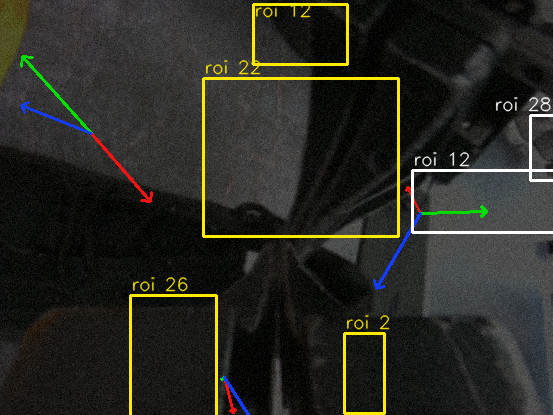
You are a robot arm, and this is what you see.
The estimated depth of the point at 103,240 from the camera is 164 millimetres.
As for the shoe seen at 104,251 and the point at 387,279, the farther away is the point at 387,279.
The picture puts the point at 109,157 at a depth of 253 millimetres.
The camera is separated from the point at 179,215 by 166 millimetres.
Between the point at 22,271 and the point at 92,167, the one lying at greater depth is the point at 92,167.
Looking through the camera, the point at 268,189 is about 330 millimetres away.
